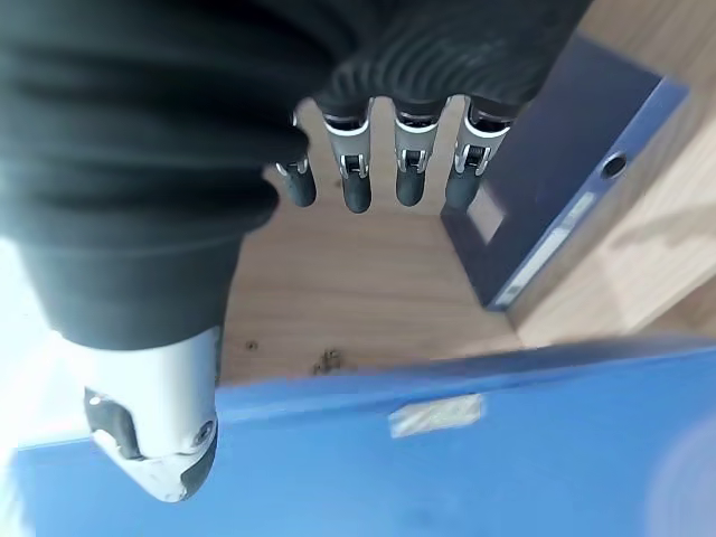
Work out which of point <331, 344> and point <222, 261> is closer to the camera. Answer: point <222, 261>
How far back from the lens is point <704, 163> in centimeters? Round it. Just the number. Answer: 30
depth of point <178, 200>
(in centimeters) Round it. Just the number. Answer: 6
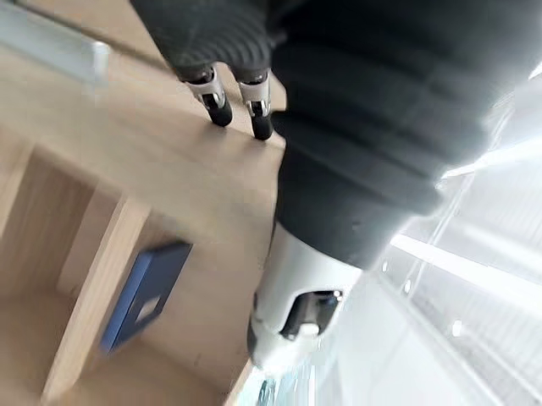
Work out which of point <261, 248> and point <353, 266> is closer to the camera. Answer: point <353, 266>
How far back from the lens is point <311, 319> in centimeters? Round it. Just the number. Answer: 10
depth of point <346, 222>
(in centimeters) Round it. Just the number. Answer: 8
